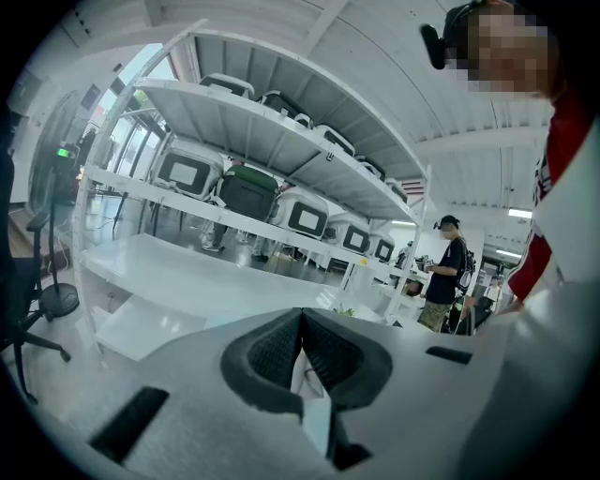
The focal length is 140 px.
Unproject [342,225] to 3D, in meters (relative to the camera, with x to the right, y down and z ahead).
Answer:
(0.275, -0.079, 0.863)

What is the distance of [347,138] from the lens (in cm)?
75.5

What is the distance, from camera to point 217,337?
60mm

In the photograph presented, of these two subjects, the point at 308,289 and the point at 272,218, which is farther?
the point at 308,289

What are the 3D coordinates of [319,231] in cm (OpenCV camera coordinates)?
(12.1, -4.1, 83.3)

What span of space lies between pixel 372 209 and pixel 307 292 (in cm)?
89.4

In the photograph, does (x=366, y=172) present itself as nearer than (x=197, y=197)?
No

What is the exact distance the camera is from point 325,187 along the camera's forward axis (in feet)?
3.479

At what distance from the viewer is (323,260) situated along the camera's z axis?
3.672 m

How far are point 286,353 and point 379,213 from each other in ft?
4.349

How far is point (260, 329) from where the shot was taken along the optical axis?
7.3 cm

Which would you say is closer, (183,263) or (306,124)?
(306,124)

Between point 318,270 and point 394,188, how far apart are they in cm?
307.0

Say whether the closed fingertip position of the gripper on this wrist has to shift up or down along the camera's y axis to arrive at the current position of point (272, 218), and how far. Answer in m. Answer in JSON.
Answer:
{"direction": "up", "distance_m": 0.156}

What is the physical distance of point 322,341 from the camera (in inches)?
3.10

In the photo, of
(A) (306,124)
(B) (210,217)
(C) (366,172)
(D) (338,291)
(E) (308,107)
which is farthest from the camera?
(D) (338,291)

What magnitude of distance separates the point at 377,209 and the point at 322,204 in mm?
598

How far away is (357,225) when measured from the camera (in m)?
0.888

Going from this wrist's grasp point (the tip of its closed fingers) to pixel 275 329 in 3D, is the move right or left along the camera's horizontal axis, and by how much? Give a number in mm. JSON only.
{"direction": "left", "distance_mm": 22}

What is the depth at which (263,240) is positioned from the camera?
9.043 feet

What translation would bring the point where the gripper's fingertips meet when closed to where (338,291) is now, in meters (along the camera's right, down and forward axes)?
(0.402, 0.493, 1.256)

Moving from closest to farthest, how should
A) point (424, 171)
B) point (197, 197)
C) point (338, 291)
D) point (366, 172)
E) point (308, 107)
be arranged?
point (197, 197), point (366, 172), point (308, 107), point (424, 171), point (338, 291)

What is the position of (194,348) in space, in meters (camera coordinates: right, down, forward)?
(-0.050, 0.053, 0.048)

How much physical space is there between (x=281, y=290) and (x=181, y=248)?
0.799m

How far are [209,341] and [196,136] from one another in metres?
1.208

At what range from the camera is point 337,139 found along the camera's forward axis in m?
0.705

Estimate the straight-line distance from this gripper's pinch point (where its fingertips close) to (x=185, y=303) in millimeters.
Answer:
586
